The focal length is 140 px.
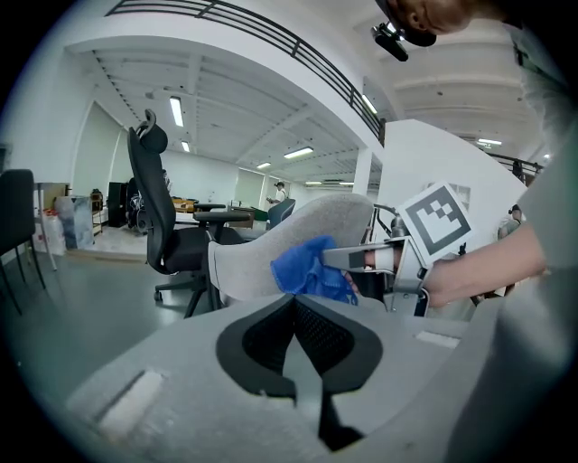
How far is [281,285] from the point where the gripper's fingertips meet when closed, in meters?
0.079

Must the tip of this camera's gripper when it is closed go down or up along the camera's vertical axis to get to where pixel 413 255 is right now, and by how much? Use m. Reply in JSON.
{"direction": "up", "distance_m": 0.029}

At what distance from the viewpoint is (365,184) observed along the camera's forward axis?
2638 millimetres

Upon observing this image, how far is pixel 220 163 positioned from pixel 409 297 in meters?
6.132

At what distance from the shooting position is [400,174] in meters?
2.696

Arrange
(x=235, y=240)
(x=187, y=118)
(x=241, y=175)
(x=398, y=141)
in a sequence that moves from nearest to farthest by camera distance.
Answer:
(x=235, y=240) → (x=187, y=118) → (x=398, y=141) → (x=241, y=175)

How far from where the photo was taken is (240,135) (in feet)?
11.029

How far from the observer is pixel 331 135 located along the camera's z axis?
2774 millimetres

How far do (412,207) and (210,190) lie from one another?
5875mm

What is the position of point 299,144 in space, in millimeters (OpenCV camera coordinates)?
(245, -2448, 3576)

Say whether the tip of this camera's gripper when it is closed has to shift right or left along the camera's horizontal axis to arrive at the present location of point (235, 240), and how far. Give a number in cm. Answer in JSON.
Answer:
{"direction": "left", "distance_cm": 37.4}

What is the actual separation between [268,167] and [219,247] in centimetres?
571.5

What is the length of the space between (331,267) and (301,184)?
6.135m

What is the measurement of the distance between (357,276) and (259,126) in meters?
3.812

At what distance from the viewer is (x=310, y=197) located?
6230 mm

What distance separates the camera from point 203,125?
280.1cm

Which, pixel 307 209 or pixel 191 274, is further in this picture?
pixel 191 274

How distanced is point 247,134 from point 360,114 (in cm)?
297.4

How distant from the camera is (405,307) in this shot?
0.111m

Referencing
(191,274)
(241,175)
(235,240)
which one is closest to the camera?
(235,240)

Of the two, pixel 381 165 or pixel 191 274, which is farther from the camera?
pixel 381 165

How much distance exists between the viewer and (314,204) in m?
0.219

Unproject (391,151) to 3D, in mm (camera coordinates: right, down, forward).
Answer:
(2655, -2052, 2850)

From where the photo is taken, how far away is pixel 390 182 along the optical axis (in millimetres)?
2891

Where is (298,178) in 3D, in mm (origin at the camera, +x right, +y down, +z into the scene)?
(330, -2195, 5730)

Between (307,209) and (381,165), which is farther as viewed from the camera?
(381,165)

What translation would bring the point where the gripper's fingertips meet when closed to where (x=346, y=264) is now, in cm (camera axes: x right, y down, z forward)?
(6.5, -0.7, 6.1)
